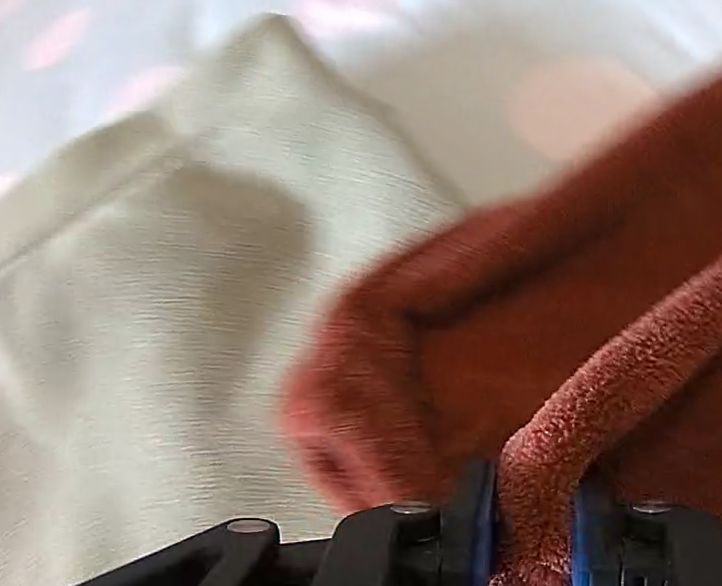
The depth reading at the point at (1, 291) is 12.9 inches.
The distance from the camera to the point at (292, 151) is 12.7 inches.
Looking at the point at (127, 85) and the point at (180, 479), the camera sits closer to the point at (180, 479).
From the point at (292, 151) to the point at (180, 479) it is 5.7 inches.
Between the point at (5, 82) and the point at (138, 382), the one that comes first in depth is the point at (138, 382).
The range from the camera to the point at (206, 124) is 13.8 inches.
